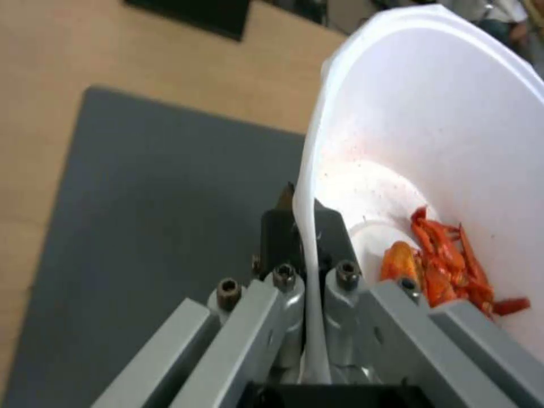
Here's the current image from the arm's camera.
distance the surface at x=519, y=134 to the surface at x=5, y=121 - 52 centimeters
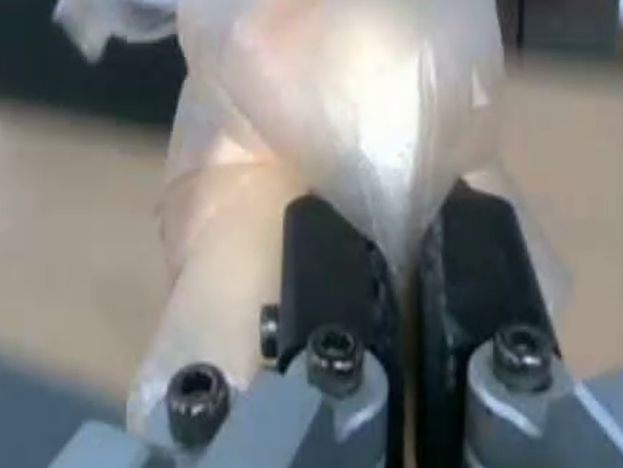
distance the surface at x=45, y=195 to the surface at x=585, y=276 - 29 centimeters
